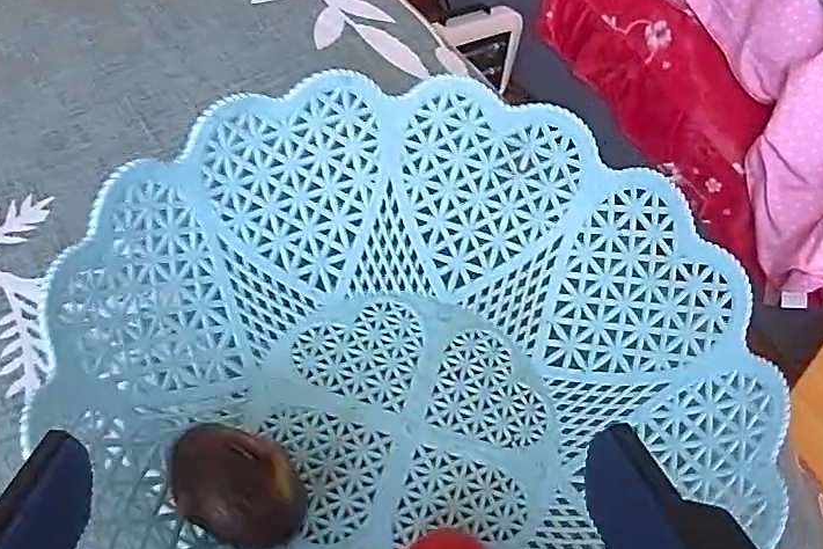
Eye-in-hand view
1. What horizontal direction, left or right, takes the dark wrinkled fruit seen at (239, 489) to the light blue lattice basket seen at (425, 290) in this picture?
right
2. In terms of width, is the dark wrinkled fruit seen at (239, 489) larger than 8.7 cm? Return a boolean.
false
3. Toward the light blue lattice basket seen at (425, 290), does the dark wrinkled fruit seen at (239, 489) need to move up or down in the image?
up
